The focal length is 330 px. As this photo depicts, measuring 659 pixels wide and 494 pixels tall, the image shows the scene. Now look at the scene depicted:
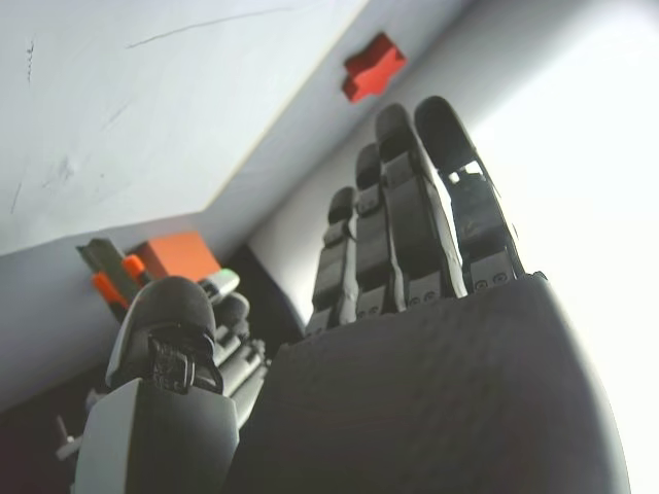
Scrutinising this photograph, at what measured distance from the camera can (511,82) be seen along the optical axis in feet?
1.086

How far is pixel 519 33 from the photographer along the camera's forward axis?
12.52 inches

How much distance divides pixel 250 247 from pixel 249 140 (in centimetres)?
25.1

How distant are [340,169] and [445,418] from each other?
0.379 meters

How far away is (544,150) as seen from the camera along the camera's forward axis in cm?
33.8

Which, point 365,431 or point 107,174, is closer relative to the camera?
point 365,431

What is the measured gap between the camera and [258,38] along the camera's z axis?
177 mm

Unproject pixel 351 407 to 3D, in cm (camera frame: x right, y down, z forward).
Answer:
(0.1, 3.0, 6.7)

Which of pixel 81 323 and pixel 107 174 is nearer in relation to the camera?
pixel 107 174

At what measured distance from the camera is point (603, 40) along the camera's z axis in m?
0.297

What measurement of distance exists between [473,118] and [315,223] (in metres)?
0.222

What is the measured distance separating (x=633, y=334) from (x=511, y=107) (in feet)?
0.909

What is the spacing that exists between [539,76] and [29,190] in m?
0.406

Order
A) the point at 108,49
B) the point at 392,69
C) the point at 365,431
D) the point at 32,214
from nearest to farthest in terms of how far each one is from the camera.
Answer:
1. the point at 365,431
2. the point at 108,49
3. the point at 32,214
4. the point at 392,69

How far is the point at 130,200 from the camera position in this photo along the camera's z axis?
0.228 m

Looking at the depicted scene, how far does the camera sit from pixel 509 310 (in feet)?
0.204

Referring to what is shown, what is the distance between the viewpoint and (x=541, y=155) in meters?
0.341

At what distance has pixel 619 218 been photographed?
33.2 cm

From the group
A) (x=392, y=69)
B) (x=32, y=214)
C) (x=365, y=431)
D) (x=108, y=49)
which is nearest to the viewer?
(x=365, y=431)

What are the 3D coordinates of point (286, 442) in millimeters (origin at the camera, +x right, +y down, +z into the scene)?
(-13, 40, 71)

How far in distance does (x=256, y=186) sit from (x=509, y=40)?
0.949 feet

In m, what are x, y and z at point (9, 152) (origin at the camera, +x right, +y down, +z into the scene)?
(-0.145, -0.044, 0.139)
